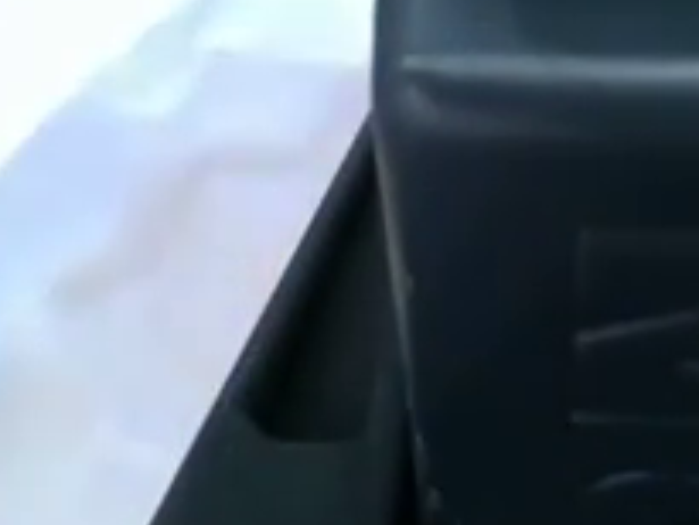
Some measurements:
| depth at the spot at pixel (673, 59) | 5.0 centimeters |
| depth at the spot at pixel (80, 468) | 19.7 centimeters |
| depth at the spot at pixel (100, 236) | 17.7 centimeters |
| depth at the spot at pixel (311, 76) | 18.1 centimeters |
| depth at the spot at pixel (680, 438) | 6.5 centimeters |
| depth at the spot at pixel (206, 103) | 17.1 centimeters |
